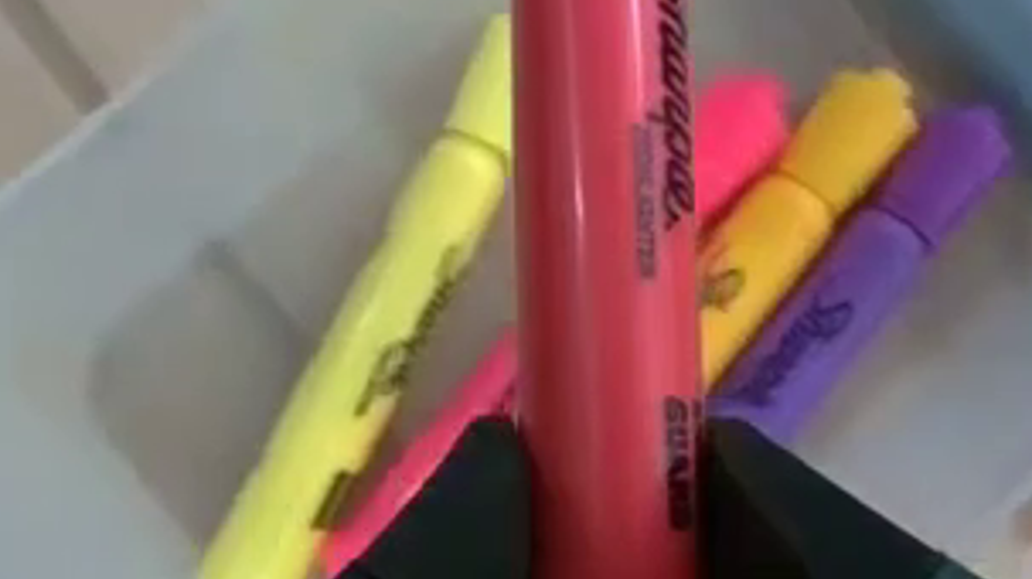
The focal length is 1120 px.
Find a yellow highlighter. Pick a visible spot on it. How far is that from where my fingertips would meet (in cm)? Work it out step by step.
Where the fingertips would meet: pixel (636, 489), depth ≈ 10.9 cm
Yellow highlighter: pixel (332, 424), depth ≈ 20.6 cm
Forward = object depth - fingertip depth = 20.6 - 10.9 = 9.7 cm
Right of the fingertips ≈ -4.7 cm
Down from the fingertips ≈ 0.4 cm
Total distance = sqrt(forward^2 + right^2 + down^2) = sqrt(9.7^2 + (-4.7)^2 + 0.4^2) = 10.8 cm
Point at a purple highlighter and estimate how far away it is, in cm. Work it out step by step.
Location: (866, 270)
Edges: (833, 248), (902, 302)
Apparent span = sqrt((902 - 833)^2 + (302 - 248)^2) = 88 px
Actual span ≈ 1.7 cm
Distance = focal length * actual span / apparent span = 1120 * 1.7 / 88 = 21.6 cm
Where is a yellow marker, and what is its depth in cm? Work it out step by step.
Location: (860, 124)
Edges: (750, 189), (820, 244)
Apparent span = sqrt((820 - 750)^2 + (244 - 189)^2) = 89 px
Actual span ≈ 1.6 cm
Distance = focal length * actual span / apparent span = 1120 * 1.6 / 89 = 20.1 cm
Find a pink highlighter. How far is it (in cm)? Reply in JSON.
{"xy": [747, 100], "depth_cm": 20.7}
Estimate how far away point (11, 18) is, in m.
0.22
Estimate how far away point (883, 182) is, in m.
0.21
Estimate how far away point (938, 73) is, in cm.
22.0
